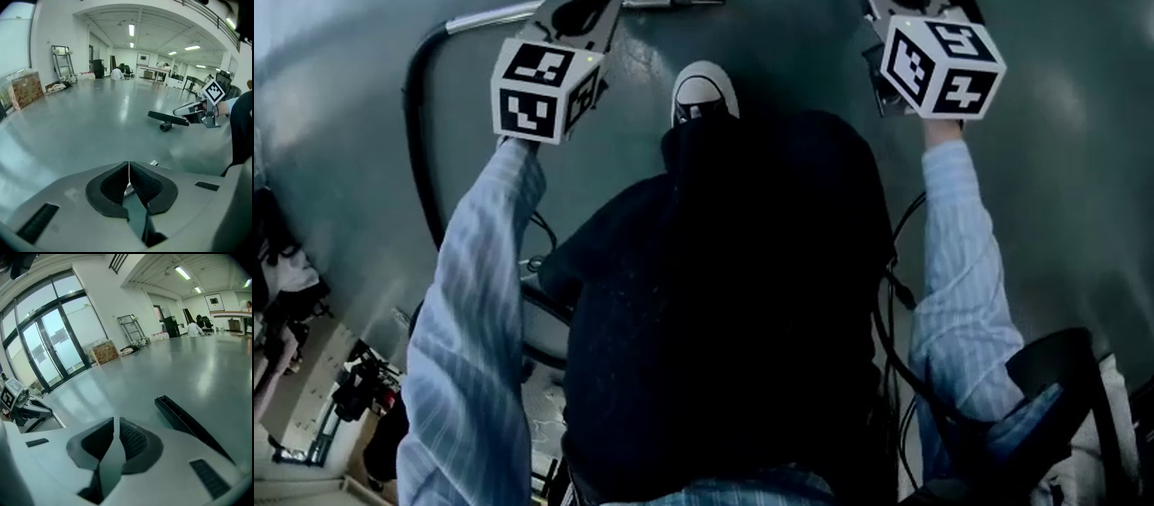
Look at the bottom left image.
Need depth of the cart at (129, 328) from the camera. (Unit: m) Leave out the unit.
2.11
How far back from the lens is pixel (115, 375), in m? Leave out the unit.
0.73
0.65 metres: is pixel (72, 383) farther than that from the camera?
Yes
